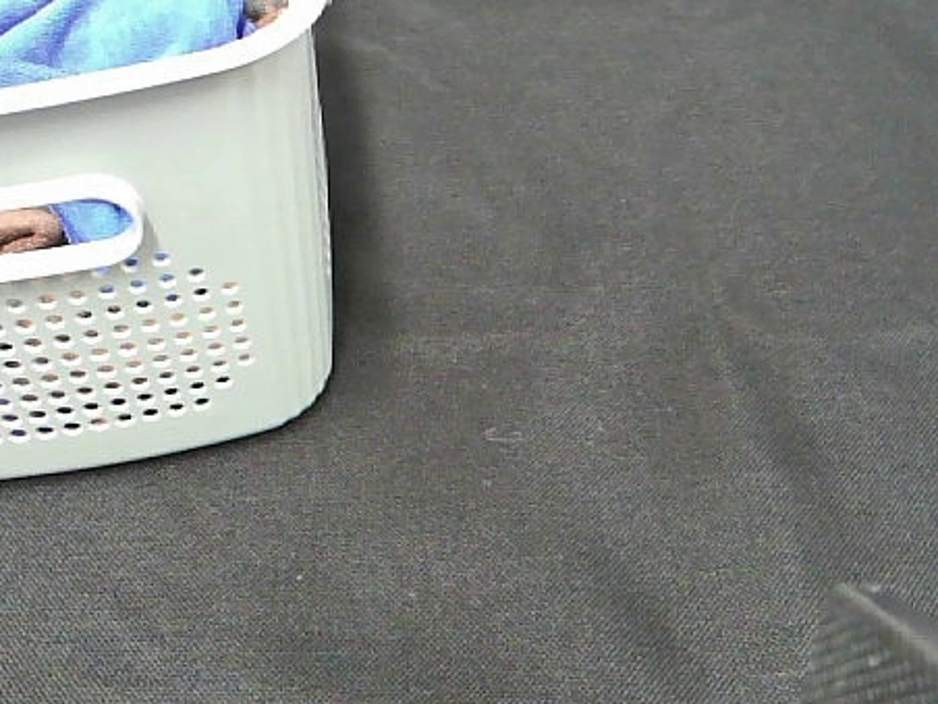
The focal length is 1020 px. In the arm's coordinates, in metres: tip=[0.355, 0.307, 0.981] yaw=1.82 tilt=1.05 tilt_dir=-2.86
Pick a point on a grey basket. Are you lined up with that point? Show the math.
Grey basket: pixel (84, 331)
Spot straight below the gripper: below the picture
Offset right in the picture ≈ -0.121 m
Offset up in the picture ≈ 0.196 m
Picture right, in the arm's axes = (cos(yaw), sin(yaw)) = (cos(1.82), sin(1.82)) = (-0.247, 0.969)
Picture up, in the arm's axes = (-sin(yaw), cos(yaw)) = (-0.969, -0.247)
Move = offset right × picture right + offset up × picture up = -0.121 × (-0.247, 0.969) + 0.196 × (-0.969, -0.247) = (-0.160, -0.166) m
Goal = tip + move = (0.355, 0.307) + (-0.160, -0.166) = (0.195, 0.141) m
Distance to move = √((-0.160)² + (-0.166)²) = 0.231 m
Lined up (within 0.02 m)? 0.231 ≥ 0.02, so no
